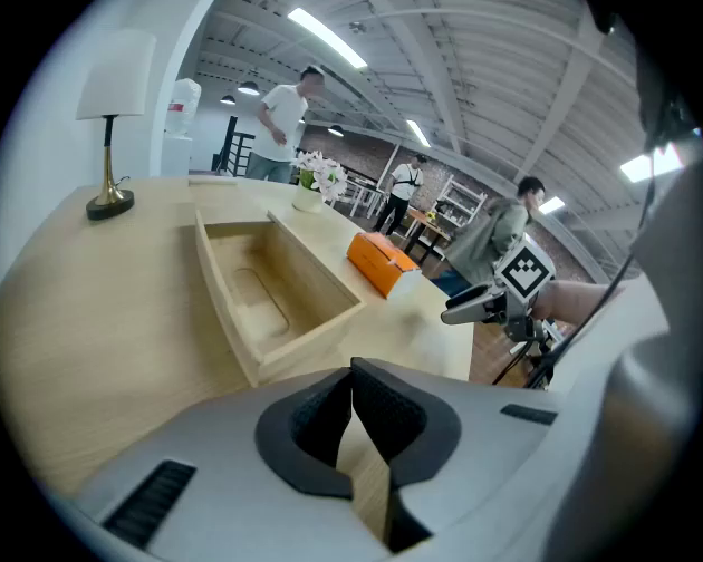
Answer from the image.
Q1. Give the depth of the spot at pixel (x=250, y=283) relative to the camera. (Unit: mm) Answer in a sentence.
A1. From the lens, the spot at pixel (x=250, y=283) is about 227 millimeters away.

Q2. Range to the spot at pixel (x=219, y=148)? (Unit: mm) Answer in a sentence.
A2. In camera coordinates, the spot at pixel (x=219, y=148) has a depth of 3006 millimeters.

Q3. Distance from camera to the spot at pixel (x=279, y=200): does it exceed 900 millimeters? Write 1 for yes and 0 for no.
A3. 0

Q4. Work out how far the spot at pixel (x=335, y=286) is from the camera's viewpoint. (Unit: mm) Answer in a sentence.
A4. From the viewpoint of this photo, the spot at pixel (x=335, y=286) is 189 millimeters away.

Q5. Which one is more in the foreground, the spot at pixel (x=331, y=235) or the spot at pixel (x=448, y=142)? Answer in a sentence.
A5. Looking at the spot at pixel (x=331, y=235) and the spot at pixel (x=448, y=142), what sits nearer the lens is the spot at pixel (x=331, y=235).

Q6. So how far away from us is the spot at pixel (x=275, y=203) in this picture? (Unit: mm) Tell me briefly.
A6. The spot at pixel (x=275, y=203) sits 513 millimeters from the camera.

